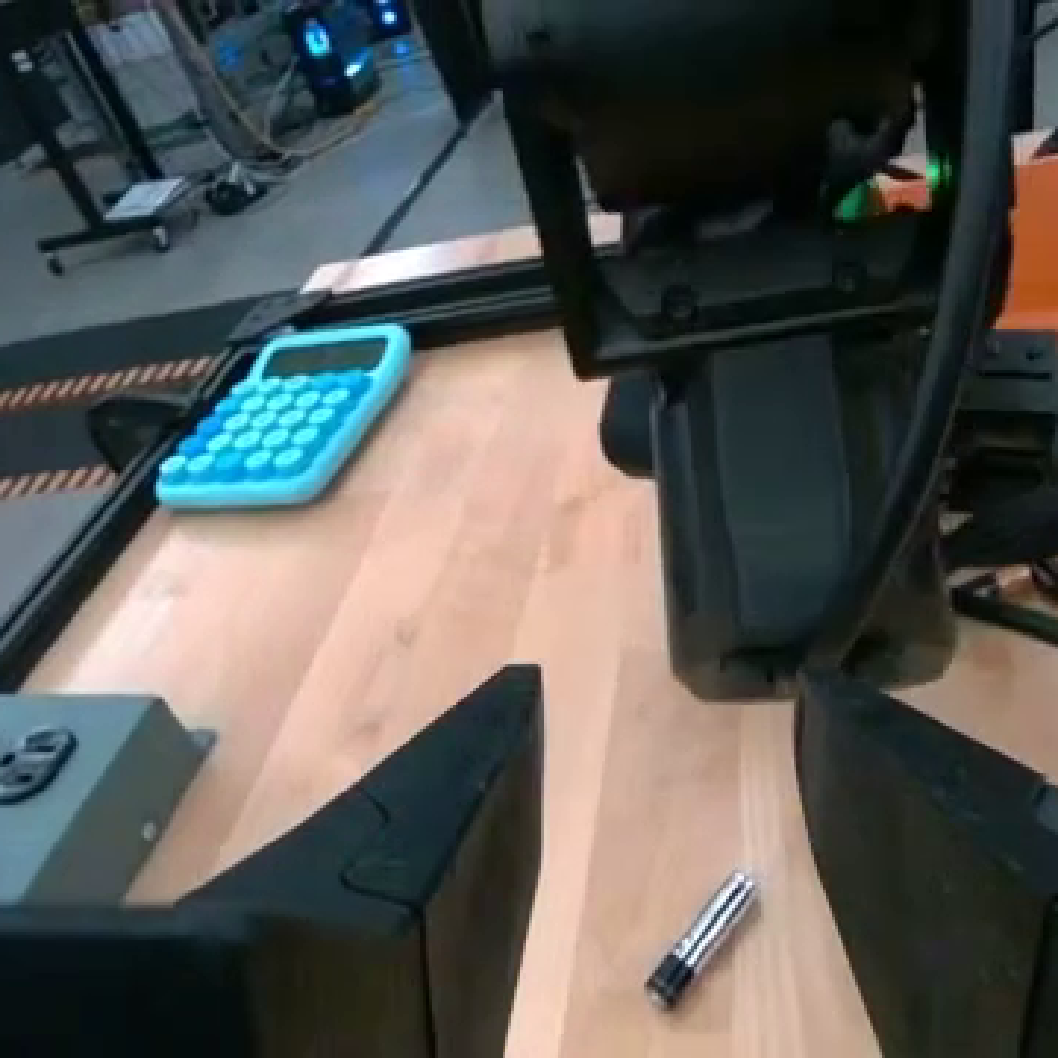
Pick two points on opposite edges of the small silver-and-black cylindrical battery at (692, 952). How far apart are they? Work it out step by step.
True size ≈ 4.5 cm
Edge pixels: (655, 1000), (751, 878)
Size in the image = sqrt((751 - 655)^2 + (1000 - 878)^2) = 155 px
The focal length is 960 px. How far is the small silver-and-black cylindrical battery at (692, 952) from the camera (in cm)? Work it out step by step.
Distance from the camera = focal length * true size / size in the image = 960 * 4.5 / 155 = 27.9 cm
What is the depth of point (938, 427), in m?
0.136
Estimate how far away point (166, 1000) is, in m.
0.035
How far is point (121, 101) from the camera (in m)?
4.361
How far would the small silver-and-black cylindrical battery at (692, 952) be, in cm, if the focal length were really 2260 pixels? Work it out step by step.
Distance from the camera = focal length * true size / size in the image = 2260 * 4.5 / 155 = 65.6 cm
